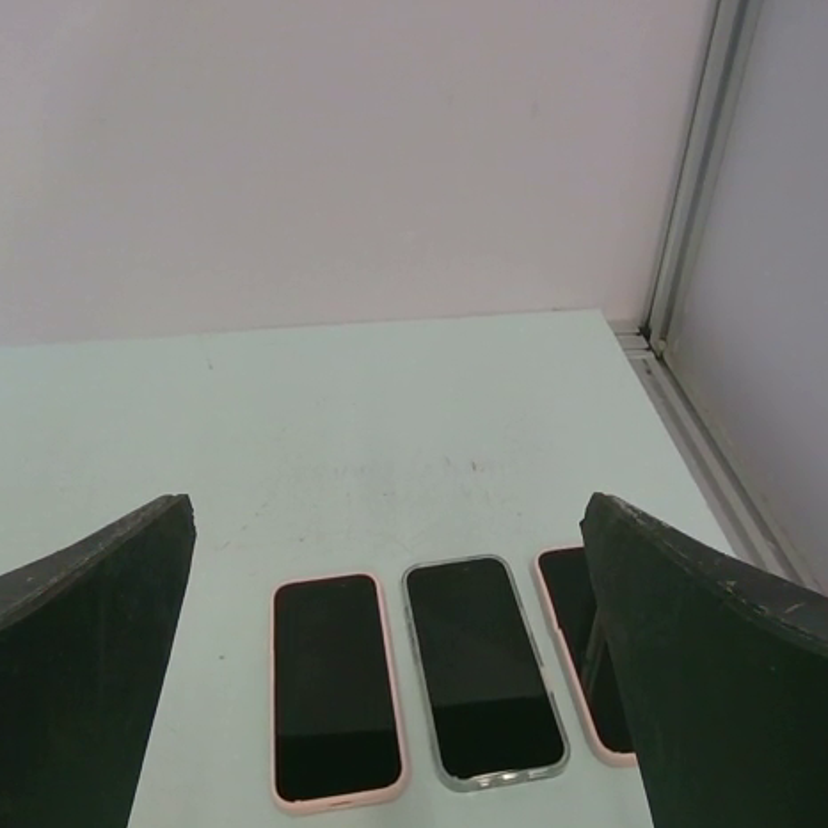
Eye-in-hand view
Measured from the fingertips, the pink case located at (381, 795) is 283 millimeters away.
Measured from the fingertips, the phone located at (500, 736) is 292 millimeters away.
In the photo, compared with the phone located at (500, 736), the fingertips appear higher.
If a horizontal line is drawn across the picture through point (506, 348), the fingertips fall below it.
